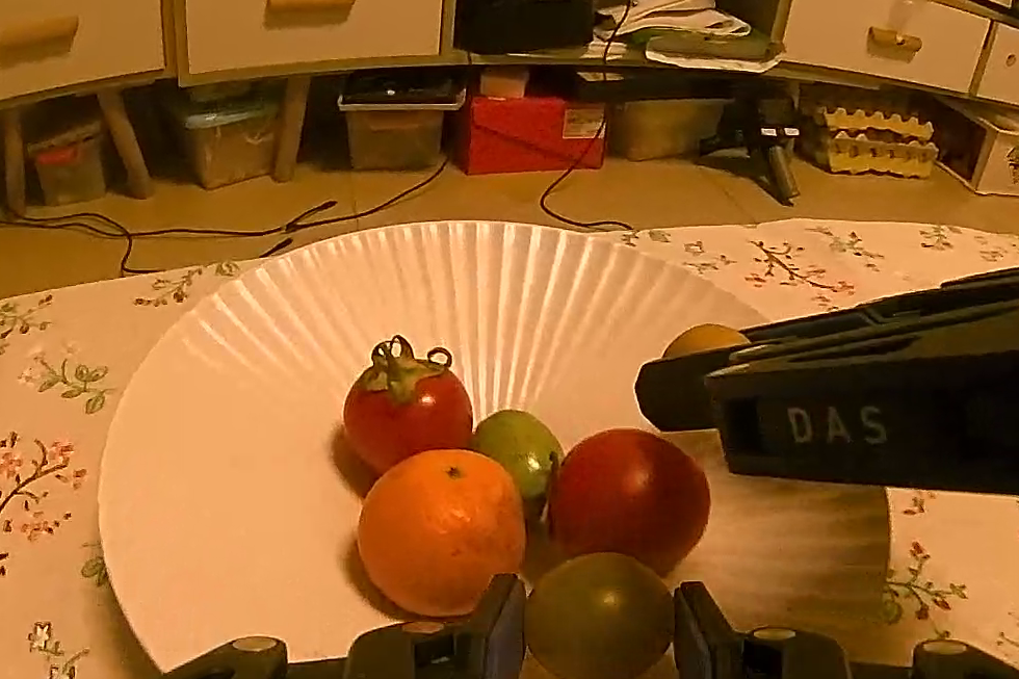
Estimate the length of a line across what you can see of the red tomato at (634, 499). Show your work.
Physical size: about 4.1 cm
Edge pixels: (551, 483), (710, 514)
Apparent size = sqrt((710 - 551)^2 + (514 - 483)^2) = 162 px
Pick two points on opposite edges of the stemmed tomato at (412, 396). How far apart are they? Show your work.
Physical size: about 3.5 cm
Edge pixels: (343, 420), (461, 380)
Apparent size = sqrt((461 - 343)^2 + (420 - 380)^2) = 125 px
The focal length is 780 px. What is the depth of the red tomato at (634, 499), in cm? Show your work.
Depth = focal length * physical size / apparent size = 780 * 4.1 / 162 = 19.7 cm
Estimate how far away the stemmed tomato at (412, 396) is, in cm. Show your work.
Depth = focal length * physical size / apparent size = 780 * 3.5 / 125 = 21.8 cm
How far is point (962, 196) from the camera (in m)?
1.423
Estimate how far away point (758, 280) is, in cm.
35.0
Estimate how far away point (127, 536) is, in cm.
15.4
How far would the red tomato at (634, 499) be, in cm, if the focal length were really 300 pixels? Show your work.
Depth = focal length * physical size / apparent size = 300 * 4.1 / 162 = 7.6 cm
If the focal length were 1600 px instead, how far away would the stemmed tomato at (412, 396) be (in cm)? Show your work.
Depth = focal length * physical size / apparent size = 1600 * 3.5 / 125 = 44.8 cm
